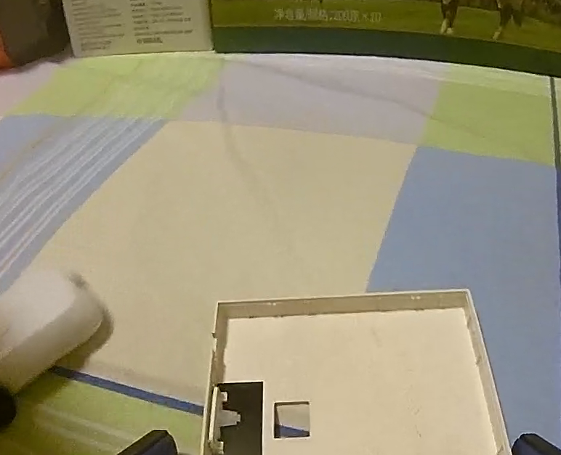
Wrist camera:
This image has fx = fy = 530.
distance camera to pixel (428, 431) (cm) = 15.0
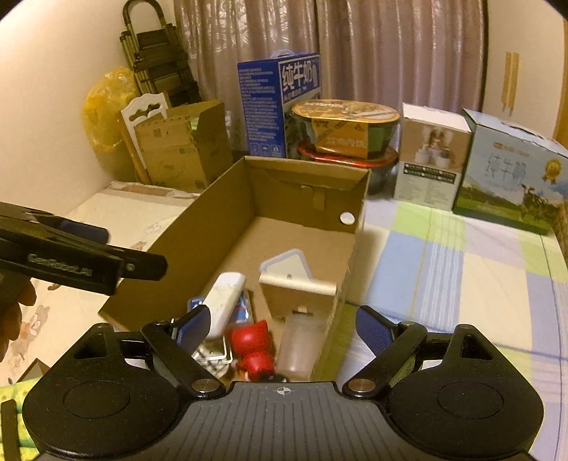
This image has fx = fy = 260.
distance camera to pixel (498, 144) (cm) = 33.1
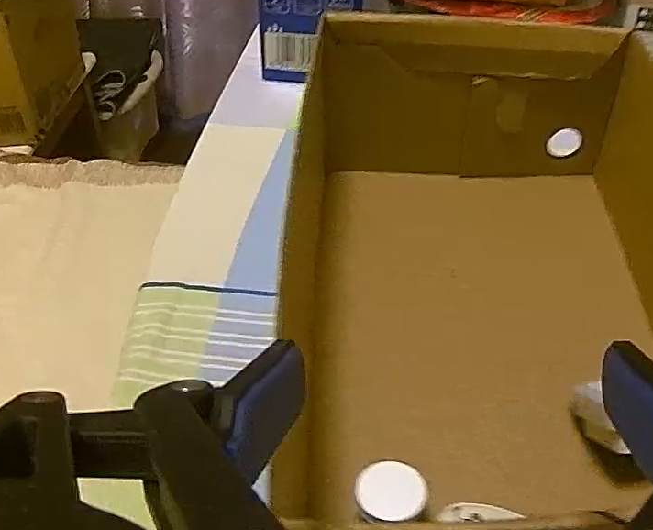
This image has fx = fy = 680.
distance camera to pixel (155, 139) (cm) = 175.6
